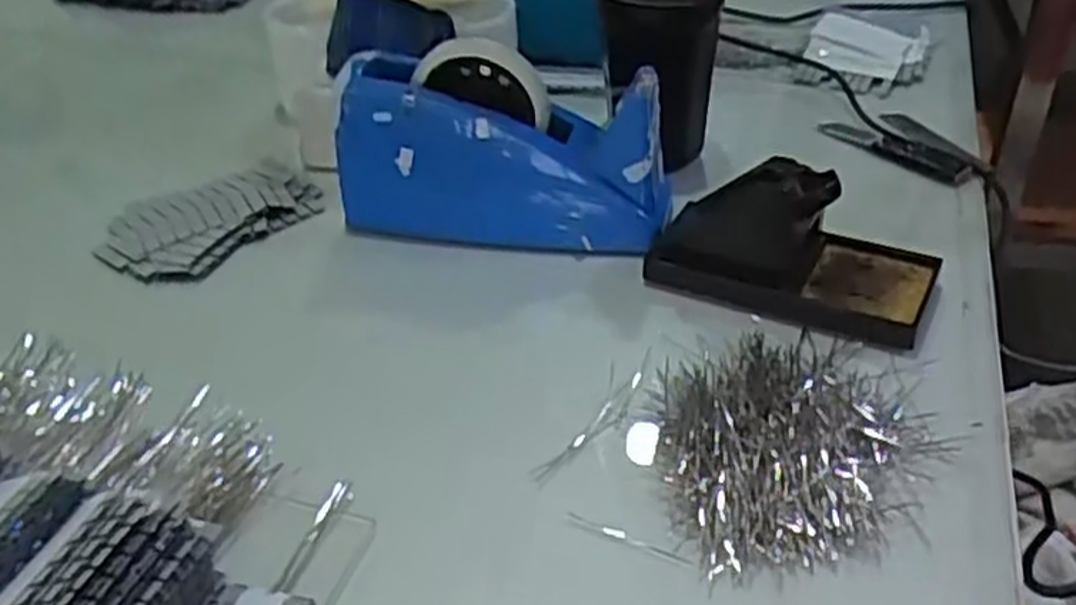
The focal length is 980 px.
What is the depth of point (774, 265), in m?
0.533
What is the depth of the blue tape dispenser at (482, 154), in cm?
63.2
